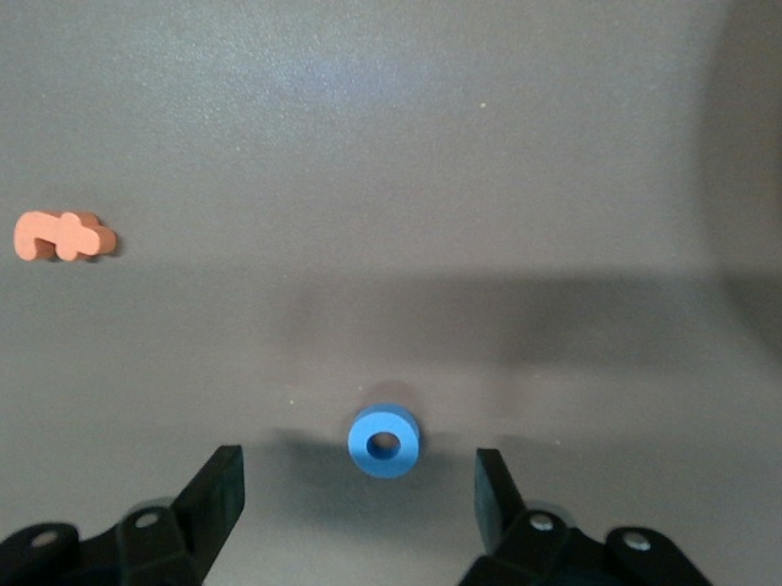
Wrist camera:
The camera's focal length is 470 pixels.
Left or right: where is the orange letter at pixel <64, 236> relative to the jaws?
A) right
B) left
B
